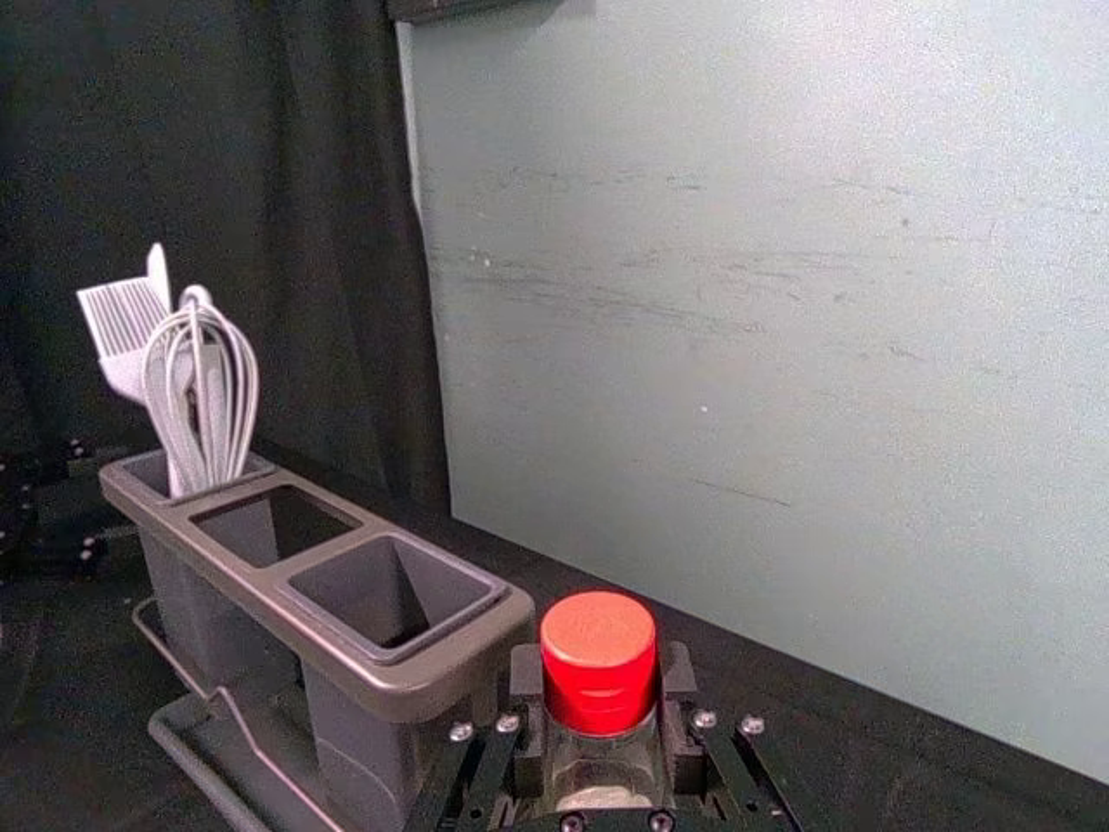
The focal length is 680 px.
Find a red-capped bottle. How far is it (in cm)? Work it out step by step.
Pixel: (602, 763)
Opposite edges: (547, 701), (656, 700)
Size in pixels = √((656 - 547)² + (701 - 700)²) = 109 px
True size ≈ 2.3 cm
Depth = focal length × true size / size in pixels = 680 × 2.3 / 109 = 14.3 cm
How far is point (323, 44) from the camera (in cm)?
82.5
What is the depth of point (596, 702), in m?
0.140
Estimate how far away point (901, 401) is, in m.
0.630
